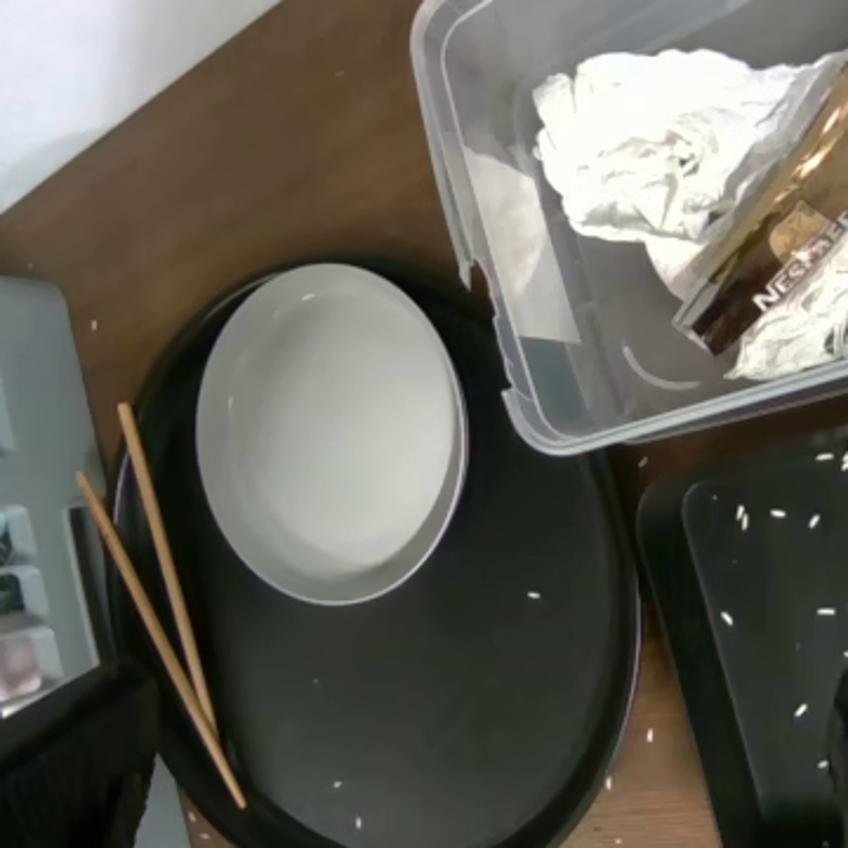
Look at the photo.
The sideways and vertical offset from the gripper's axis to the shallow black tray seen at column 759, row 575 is 11.7 centimetres to the right and 12.8 centimetres down.
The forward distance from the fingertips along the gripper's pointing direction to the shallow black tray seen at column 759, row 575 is 20.5 centimetres.
